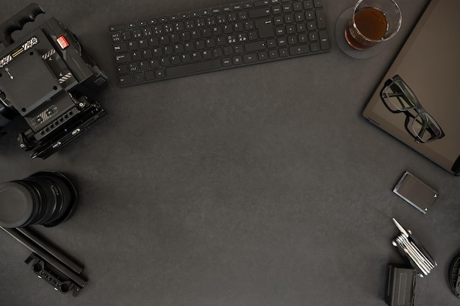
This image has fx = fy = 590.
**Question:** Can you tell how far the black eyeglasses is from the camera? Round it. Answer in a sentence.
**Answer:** Relative to the camera, the black eyeglasses sits at a depth of 104 cm.

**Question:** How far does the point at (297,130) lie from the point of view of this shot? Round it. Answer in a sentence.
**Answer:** From the viewpoint of this photo, the point at (297,130) is 106 cm away.

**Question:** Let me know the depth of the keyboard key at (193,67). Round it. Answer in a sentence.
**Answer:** The keyboard key at (193,67) is at a depth of 105 cm.

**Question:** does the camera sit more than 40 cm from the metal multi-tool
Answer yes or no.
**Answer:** yes

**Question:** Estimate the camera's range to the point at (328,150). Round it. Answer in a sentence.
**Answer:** From the lens, the point at (328,150) is about 105 cm away.

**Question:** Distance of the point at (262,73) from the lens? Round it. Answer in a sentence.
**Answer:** The estimated depth of the point at (262,73) from the camera is 106 cm.

